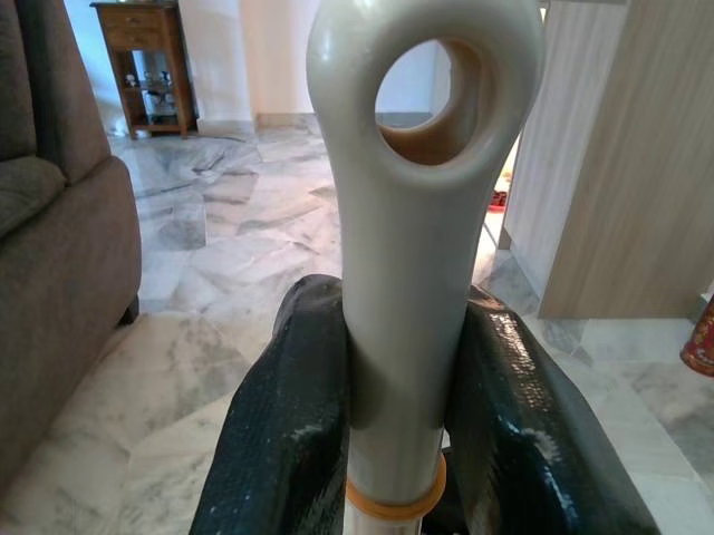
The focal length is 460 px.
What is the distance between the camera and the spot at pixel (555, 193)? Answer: It's 113.4 cm away.
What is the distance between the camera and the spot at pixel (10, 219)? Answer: It's 75.9 cm away.
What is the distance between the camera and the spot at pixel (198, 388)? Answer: It's 98.6 cm away.
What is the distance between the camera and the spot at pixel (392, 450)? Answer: It's 8.6 cm away.
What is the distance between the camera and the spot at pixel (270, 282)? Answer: It's 133.1 cm away.
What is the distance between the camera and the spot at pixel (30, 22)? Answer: It's 79.5 cm away.
